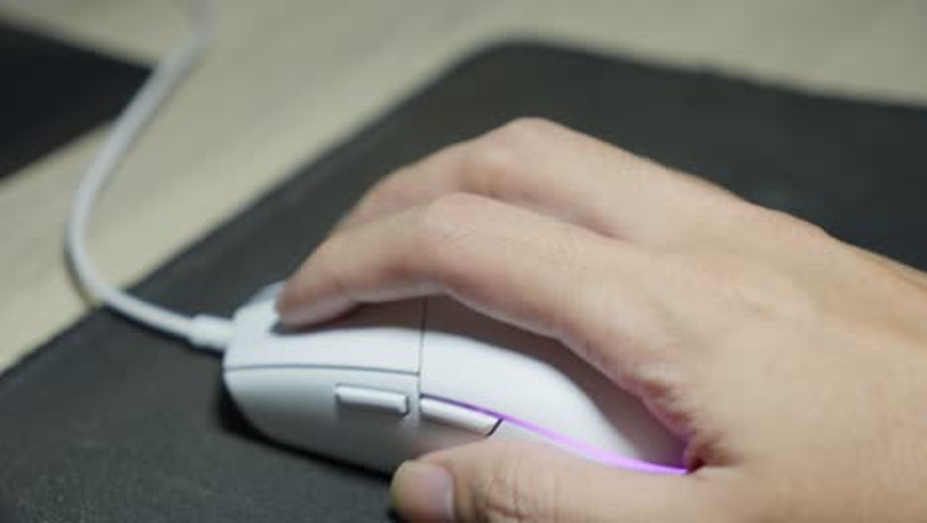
the white computer mouse at x=430, y=389 real-world length:
11 cm
